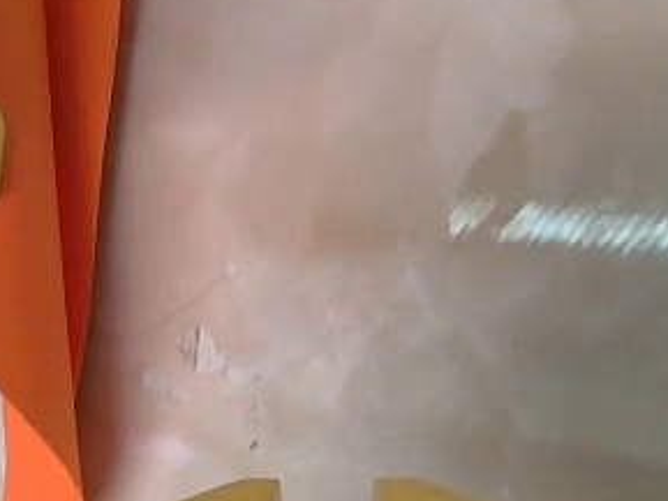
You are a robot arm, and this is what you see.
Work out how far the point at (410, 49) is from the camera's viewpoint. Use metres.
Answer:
roughly 0.122 m
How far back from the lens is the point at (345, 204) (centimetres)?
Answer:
roughly 12.8 cm
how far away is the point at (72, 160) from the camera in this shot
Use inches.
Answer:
roughly 6.0 in
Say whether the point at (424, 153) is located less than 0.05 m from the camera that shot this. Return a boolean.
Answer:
false
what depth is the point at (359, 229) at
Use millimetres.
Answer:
roughly 126 mm
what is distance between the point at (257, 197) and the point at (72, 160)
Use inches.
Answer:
roughly 1.5 in
